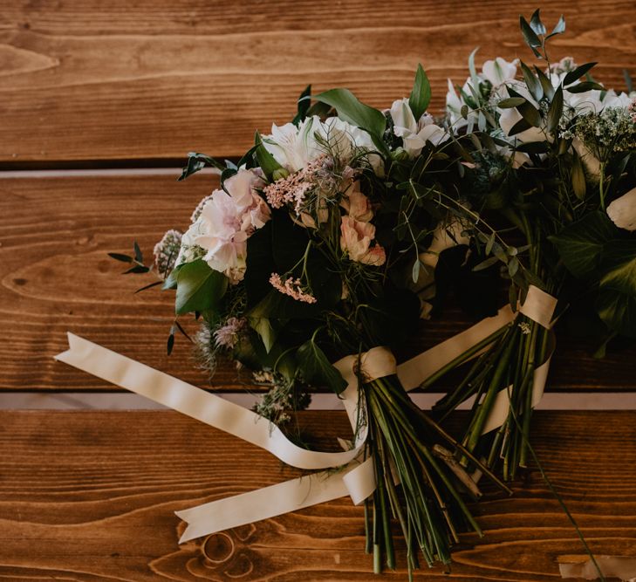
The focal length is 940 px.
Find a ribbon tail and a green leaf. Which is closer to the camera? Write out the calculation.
Ribbon tail: pixel (277, 501), depth ≈ 82.7 cm
Green leaf: pixel (354, 111), depth ≈ 72.5 cm
Compare the depths: 72.5 < 82.7
Closer: green leaf
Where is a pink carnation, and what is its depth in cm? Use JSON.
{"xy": [229, 223], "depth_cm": 71.1}
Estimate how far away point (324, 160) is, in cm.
70.4
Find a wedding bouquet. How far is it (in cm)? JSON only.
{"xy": [333, 291], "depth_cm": 73.2}
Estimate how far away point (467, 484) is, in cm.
78.7
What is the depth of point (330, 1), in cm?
96.9
